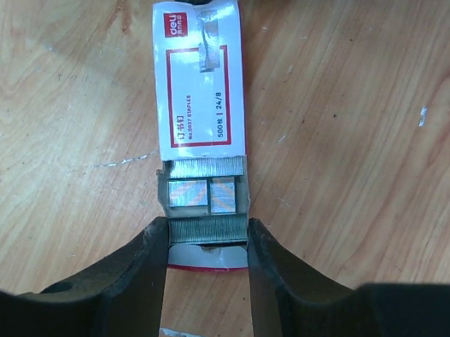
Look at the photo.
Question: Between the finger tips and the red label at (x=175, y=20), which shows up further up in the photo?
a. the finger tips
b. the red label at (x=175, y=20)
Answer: b

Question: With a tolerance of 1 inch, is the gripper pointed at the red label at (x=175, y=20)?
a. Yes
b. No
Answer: b

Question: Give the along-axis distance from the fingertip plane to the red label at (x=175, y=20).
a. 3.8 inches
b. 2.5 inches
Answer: b

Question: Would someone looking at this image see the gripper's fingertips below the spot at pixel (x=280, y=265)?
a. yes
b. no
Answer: b

